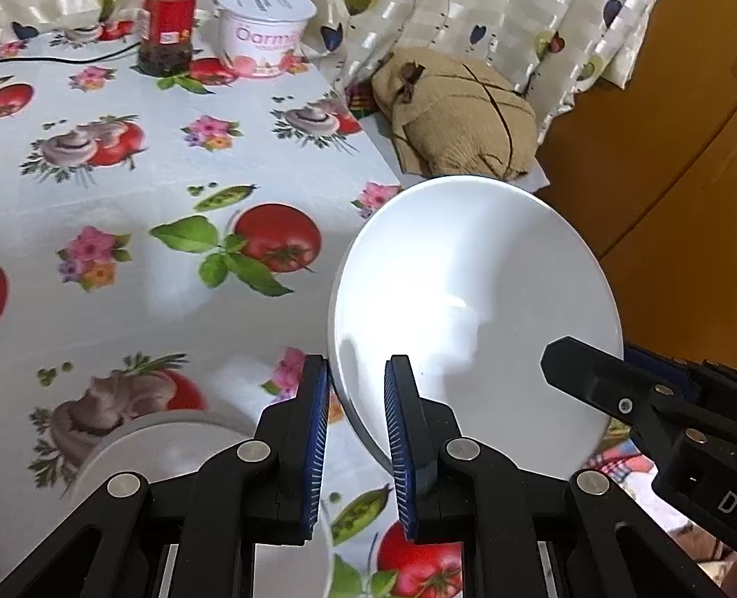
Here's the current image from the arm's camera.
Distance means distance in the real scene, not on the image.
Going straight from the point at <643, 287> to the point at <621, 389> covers 86.7 cm.
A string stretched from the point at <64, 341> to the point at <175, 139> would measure 21.0 cm.
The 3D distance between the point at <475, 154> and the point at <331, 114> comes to 25.5 cm.
